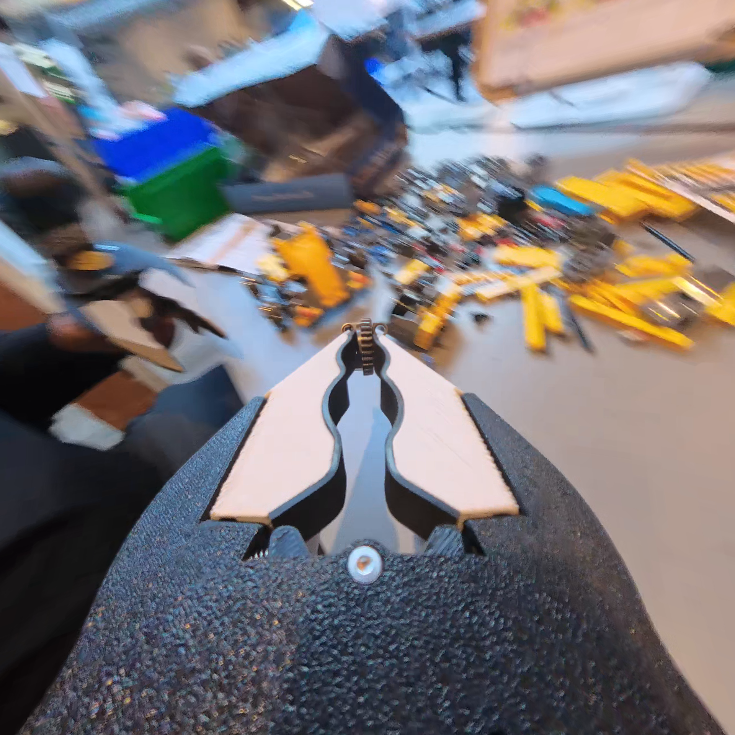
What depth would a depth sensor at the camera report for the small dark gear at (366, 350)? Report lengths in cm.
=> About 14.1 cm
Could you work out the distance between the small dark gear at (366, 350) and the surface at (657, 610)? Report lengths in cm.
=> About 16.5 cm
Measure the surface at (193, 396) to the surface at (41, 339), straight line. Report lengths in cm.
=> About 17.4 cm
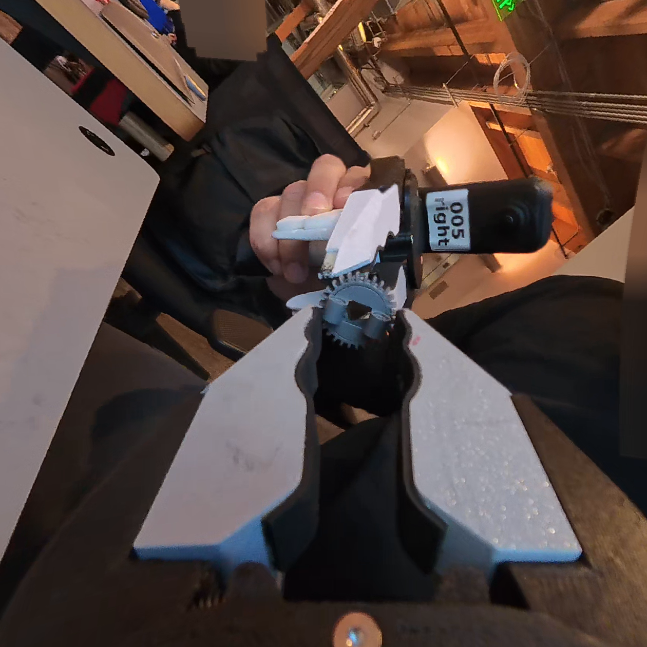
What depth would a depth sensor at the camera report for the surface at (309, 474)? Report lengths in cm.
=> About 7.4 cm
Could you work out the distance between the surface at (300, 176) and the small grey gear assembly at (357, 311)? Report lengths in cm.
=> About 97.8 cm
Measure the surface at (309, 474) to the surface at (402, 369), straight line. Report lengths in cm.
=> About 4.3 cm
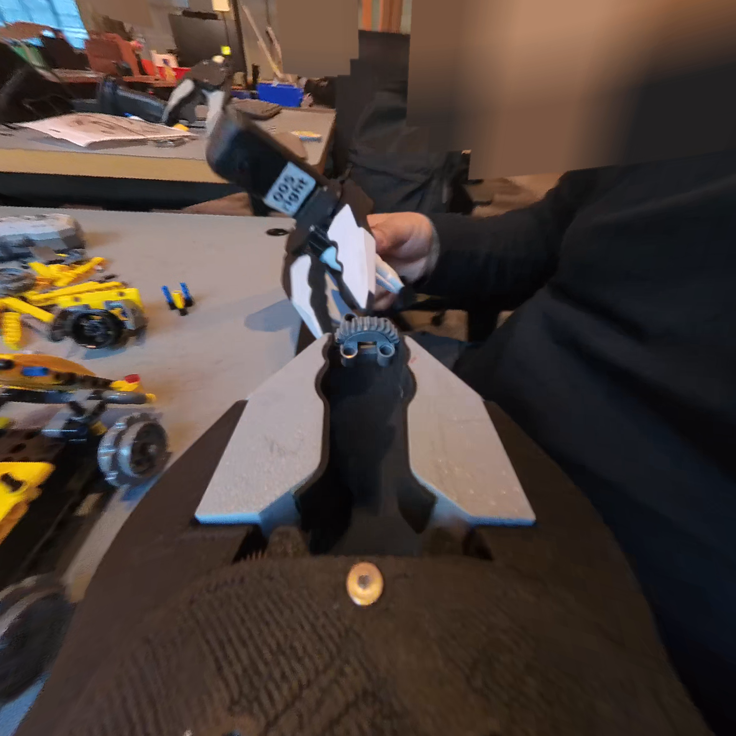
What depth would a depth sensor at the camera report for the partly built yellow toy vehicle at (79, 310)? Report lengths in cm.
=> About 25.5 cm
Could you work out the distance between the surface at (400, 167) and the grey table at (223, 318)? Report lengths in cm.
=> About 77.3 cm
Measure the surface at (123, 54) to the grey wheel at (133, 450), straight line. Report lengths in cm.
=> About 446.1 cm
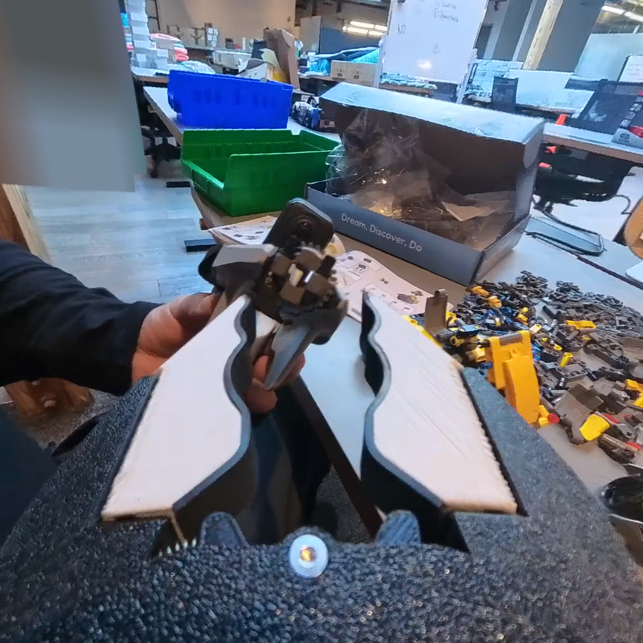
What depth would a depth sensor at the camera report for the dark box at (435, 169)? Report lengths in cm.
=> About 59.4 cm
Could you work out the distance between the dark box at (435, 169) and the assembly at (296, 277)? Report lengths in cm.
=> About 55.2 cm
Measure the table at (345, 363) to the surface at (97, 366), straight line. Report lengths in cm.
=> About 21.9 cm
